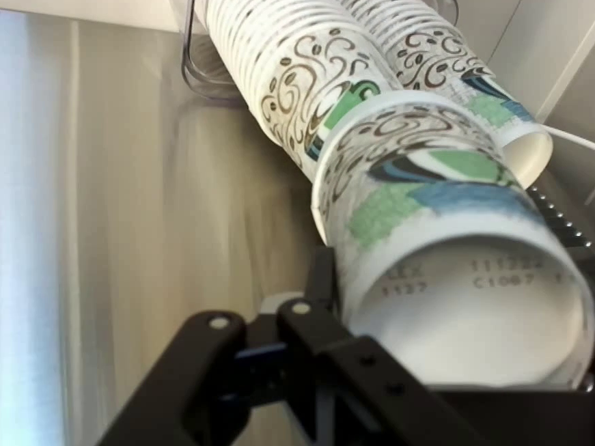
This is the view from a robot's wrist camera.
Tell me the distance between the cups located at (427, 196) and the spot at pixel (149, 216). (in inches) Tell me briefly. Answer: approx 8.1 in
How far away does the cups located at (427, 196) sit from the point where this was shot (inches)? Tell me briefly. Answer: 4.8 in.
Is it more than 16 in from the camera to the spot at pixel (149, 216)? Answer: Nope
